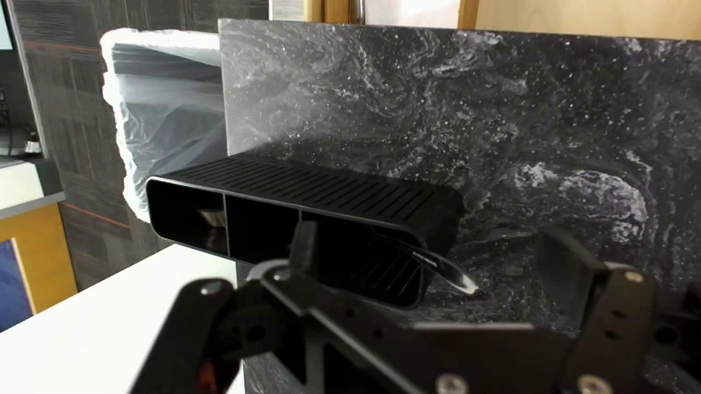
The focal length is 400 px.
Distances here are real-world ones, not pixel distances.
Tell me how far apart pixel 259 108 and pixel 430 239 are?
0.796 ft

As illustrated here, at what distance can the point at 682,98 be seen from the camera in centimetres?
25.8

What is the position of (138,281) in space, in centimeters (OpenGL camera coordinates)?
(-54.0, -21.1, -101.2)

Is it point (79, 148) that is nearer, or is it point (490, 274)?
point (490, 274)

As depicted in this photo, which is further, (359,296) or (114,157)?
(114,157)

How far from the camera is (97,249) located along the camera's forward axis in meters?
2.461

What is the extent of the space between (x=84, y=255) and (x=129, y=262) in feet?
1.517

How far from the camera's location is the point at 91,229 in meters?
2.408

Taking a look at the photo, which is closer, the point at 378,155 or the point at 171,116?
the point at 378,155

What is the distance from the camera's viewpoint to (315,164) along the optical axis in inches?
16.06

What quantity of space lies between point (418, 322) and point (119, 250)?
2.419 metres

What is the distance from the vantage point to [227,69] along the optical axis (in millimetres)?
419

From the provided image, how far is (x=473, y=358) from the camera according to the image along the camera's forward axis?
86mm

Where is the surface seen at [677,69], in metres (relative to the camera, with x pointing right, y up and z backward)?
(0.205, 0.082, -0.255)

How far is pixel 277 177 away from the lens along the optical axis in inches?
14.34

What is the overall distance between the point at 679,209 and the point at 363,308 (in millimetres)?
289

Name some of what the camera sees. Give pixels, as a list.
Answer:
- fork (440,267)

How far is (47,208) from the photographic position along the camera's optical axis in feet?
8.180
